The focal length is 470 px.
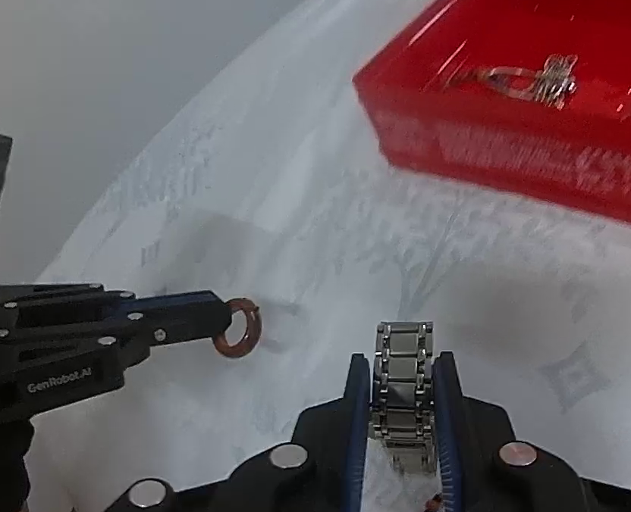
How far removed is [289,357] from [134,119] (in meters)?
1.021

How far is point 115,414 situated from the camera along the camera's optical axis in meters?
0.297

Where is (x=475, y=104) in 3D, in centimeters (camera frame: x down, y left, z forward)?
(-7.7, -7.9, 21.6)

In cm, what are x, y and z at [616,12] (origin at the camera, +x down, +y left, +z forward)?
(-21.3, -24.9, 29.6)

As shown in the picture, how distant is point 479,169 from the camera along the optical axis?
253mm

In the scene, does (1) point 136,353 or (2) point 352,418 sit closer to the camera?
(2) point 352,418

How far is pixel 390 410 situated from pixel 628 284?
0.498 ft

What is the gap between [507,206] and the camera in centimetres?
24.8

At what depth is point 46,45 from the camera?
846mm

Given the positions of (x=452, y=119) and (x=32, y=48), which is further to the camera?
(x=32, y=48)

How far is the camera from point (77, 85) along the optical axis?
94.0 cm

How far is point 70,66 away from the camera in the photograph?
0.909 metres

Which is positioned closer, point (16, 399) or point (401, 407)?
point (401, 407)

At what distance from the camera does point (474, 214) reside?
0.255 meters

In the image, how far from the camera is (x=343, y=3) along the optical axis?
0.566 metres

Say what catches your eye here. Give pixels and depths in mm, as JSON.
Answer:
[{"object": "open red box", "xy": [591, 156], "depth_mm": 189}, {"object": "silver metal watch", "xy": [401, 391], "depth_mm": 113}]

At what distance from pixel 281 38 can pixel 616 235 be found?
1.660 feet

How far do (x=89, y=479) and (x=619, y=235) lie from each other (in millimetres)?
368
